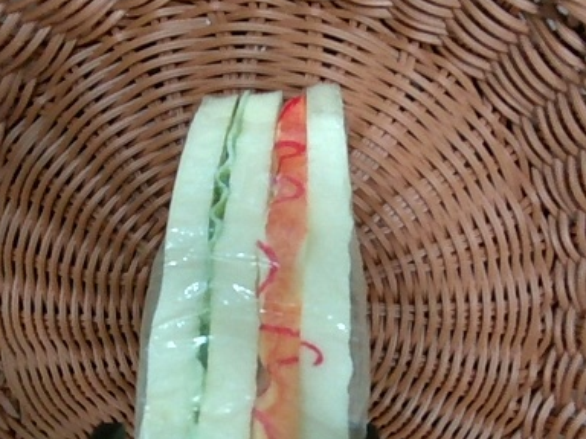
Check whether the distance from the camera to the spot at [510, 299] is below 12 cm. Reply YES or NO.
NO

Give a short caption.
Wrapped sandwich in a wicker basket

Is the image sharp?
No, slightly soft and grainy

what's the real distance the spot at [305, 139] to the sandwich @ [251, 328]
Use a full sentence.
The sandwich @ [251, 328] lies at a distance from the spot at [305, 139] of about 5.9 cm.

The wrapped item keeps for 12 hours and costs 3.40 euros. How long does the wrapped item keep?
The wrapped item keeps for 12 hours.

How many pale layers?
Three

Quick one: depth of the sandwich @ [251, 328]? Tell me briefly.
The camera depth at the sandwich @ [251, 328] is 14.0 cm.

